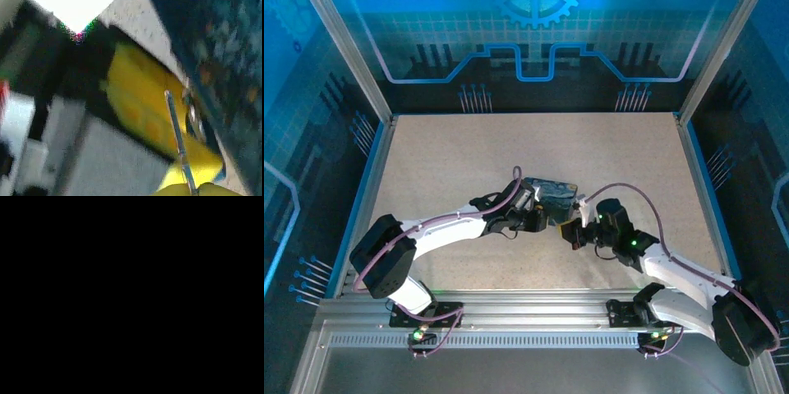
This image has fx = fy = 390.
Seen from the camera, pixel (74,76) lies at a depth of 0.145 m.
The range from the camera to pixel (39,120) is 0.136 m.
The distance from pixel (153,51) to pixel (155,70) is 0.137 m.
